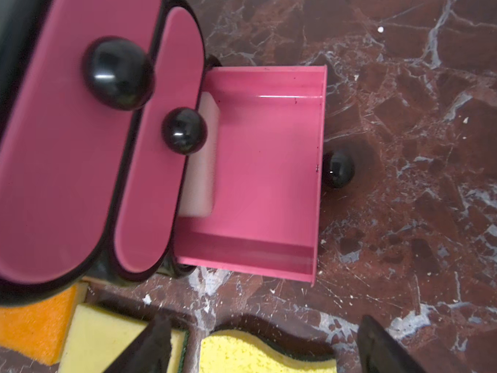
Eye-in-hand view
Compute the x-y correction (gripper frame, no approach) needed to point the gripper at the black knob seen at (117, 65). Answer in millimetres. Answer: Left 64 millimetres and up 83 millimetres
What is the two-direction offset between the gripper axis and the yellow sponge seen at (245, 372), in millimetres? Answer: Left 13 millimetres and down 119 millimetres
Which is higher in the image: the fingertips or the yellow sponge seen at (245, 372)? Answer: The fingertips
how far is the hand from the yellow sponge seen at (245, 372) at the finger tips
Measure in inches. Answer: Around 5.1 inches
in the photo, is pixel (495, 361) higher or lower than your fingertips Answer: Lower
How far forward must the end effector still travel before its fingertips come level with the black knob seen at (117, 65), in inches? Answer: Around 2.2 inches
